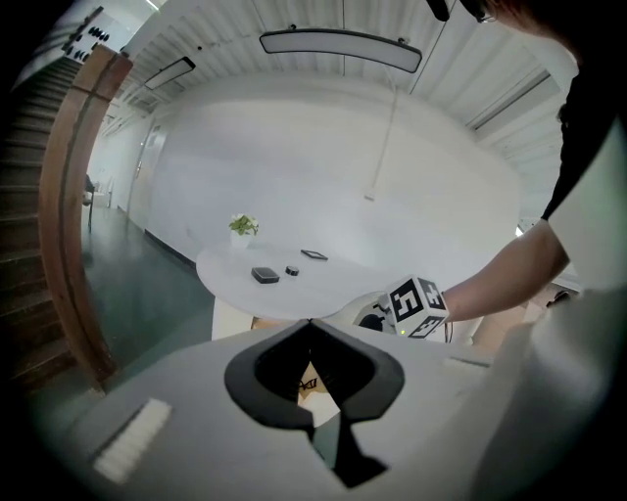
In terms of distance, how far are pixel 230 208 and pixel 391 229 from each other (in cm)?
151.2

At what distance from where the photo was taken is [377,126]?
1061 millimetres

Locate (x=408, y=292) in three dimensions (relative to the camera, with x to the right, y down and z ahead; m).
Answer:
(0.147, 0.067, 0.198)

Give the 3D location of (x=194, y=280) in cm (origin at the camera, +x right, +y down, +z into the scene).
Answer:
(-134.3, 36.7, 141.3)

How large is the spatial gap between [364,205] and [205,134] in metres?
2.041

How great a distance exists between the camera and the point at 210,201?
4.501 ft

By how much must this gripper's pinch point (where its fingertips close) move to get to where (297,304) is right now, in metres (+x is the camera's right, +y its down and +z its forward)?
(-0.044, 0.086, 0.240)

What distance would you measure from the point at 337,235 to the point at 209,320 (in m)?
1.350

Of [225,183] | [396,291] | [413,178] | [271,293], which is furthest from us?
[225,183]

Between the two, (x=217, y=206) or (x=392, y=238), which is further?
(x=217, y=206)

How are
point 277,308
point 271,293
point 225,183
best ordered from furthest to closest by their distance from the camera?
point 225,183 > point 271,293 > point 277,308

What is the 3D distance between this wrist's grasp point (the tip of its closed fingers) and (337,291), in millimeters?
425

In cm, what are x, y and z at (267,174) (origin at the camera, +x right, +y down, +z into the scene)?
(-40.6, -68.4, 125.4)

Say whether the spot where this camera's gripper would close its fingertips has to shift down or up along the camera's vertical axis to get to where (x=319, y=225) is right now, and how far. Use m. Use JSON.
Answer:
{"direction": "up", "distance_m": 0.248}

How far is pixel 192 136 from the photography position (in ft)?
4.368

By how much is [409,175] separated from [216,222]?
6.283 ft

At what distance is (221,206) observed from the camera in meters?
1.357

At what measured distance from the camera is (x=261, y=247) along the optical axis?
738 mm

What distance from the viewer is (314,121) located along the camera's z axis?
1.135 m

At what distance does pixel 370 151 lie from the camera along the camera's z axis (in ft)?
3.621

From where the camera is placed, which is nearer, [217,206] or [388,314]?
[388,314]

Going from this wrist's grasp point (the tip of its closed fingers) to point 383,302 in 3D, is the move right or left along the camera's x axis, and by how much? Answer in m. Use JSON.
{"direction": "right", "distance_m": 0.118}

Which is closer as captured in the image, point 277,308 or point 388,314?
point 388,314

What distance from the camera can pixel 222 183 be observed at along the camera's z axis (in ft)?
4.361

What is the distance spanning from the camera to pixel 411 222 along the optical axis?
3.686 feet

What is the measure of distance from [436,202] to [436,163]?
375mm

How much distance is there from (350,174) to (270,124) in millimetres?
955
